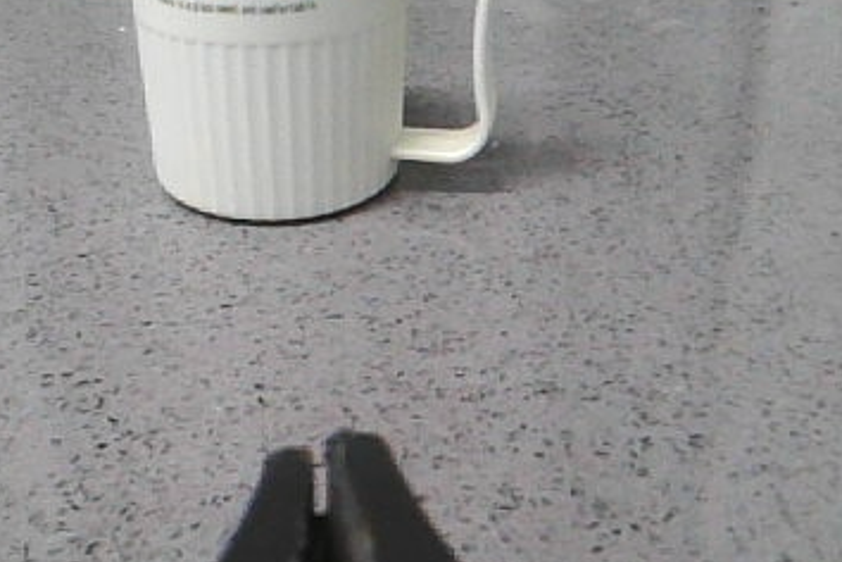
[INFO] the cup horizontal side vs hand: left
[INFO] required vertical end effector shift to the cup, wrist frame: up by 0.3 inches
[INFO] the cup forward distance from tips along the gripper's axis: 8.2 inches
